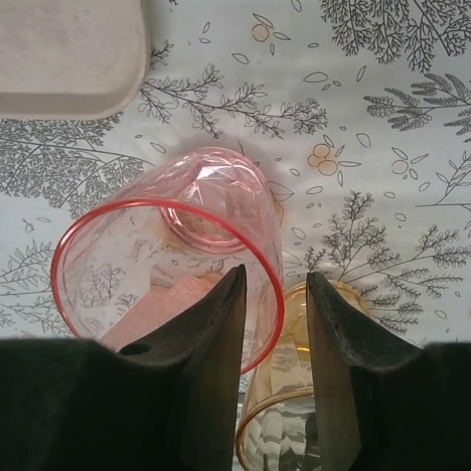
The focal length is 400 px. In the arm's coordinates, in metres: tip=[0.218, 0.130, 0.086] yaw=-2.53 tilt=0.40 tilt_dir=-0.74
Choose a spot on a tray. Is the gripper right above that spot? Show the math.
Tray: pixel (47, 48)
Going straight down, the gripper lands at: (276, 278)
Error right in the image ≈ -0.114 m
Error up in the image ≈ 0.075 m
Image right, in the arm's axes = (cos(yaw), sin(yaw)) = (cos(-2.53), sin(-2.53)) = (-0.819, -0.574)
Image up, in the arm's axes = (-sin(yaw), cos(yaw)) = (0.574, -0.819)
Move = error right × image right + error up × image up = -0.114 × (-0.819, -0.574) + 0.075 × (0.574, -0.819) = (0.136, 0.004) m
Target = tip + move = (0.218, 0.130) + (0.136, 0.004) = (0.354, 0.134) m
Length of the move = √(0.136² + 0.004²) = 0.136 m
Lined up (within 0.02 m)? 0.136 ≥ 0.02, so no
